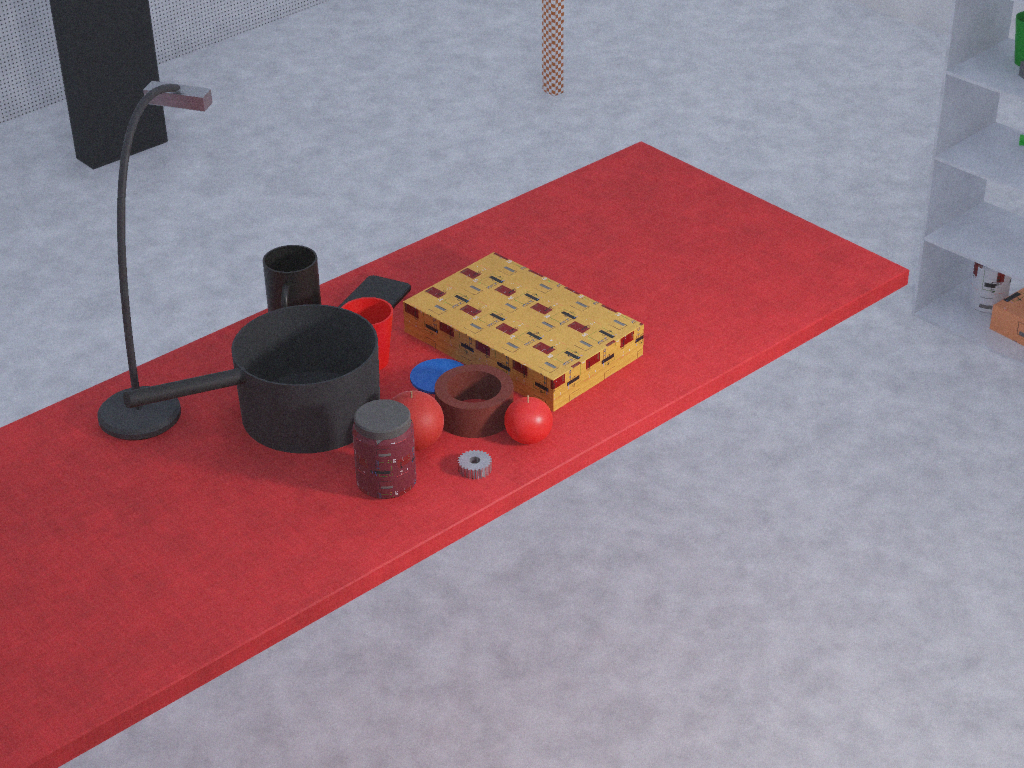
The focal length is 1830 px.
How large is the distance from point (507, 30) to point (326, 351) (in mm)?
3268

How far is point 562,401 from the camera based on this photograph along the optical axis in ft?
8.41

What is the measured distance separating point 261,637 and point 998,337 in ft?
8.28

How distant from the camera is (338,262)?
457.3cm

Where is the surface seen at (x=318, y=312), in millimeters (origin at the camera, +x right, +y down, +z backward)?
(-274, -101, -2586)

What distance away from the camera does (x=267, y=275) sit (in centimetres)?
268.6

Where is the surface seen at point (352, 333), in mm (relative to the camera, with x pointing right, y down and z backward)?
(-225, -71, -2583)

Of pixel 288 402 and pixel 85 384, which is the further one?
pixel 85 384

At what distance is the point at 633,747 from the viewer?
3.21m

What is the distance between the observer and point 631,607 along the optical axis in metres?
3.51

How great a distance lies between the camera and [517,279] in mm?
2743

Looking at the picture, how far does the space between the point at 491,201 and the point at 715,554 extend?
1510 mm

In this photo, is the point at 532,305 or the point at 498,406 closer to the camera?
the point at 498,406

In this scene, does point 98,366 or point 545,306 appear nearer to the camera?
point 545,306

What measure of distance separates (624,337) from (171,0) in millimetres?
3275

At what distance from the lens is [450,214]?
4763 mm

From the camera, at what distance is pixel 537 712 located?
328.4cm

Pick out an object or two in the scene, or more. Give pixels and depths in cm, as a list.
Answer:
- box (524, 329): 263.1 cm
- pot (293, 359): 262.3 cm
